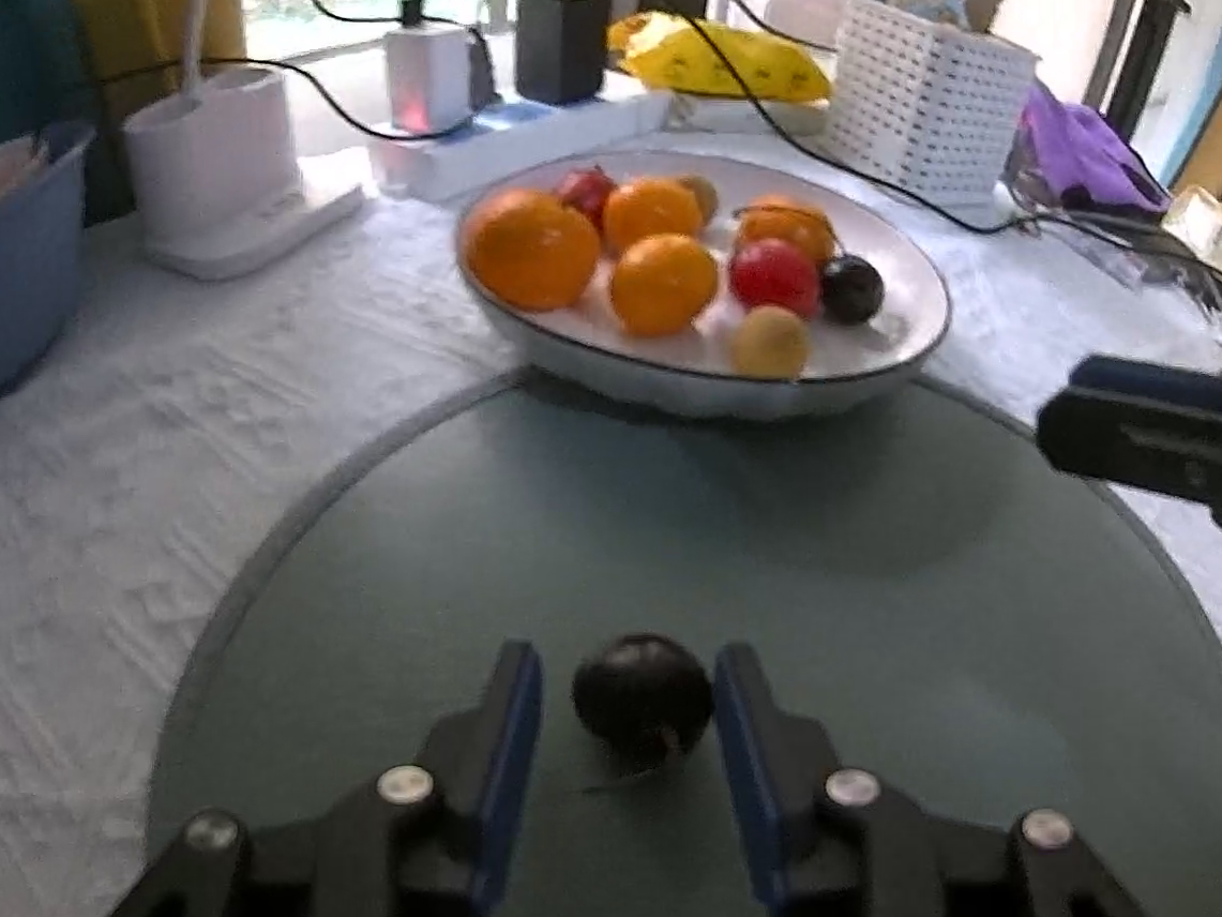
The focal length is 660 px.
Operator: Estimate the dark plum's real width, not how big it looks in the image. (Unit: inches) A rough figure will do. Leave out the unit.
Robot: 1
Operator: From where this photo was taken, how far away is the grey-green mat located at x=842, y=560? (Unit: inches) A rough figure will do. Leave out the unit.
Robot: 7
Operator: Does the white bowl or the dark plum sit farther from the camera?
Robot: white bowl
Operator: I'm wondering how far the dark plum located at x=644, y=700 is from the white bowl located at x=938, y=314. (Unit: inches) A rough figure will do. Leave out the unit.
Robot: 7
